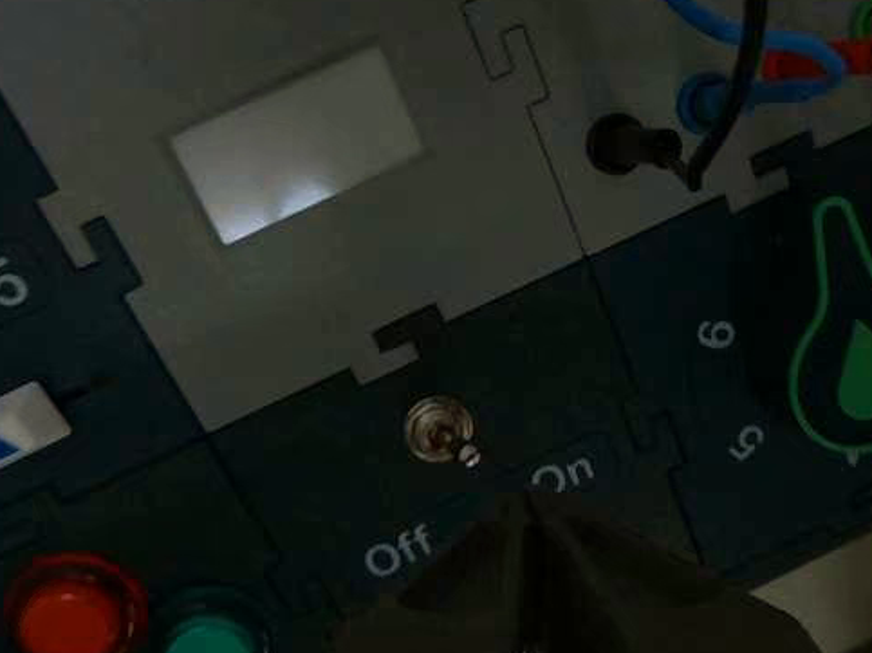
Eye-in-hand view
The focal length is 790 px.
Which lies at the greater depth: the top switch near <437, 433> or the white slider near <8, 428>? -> the top switch
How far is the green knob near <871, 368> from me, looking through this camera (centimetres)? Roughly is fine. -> about 18 cm
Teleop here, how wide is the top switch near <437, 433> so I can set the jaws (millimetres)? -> about 17 mm
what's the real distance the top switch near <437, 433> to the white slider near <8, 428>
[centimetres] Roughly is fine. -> about 9 cm
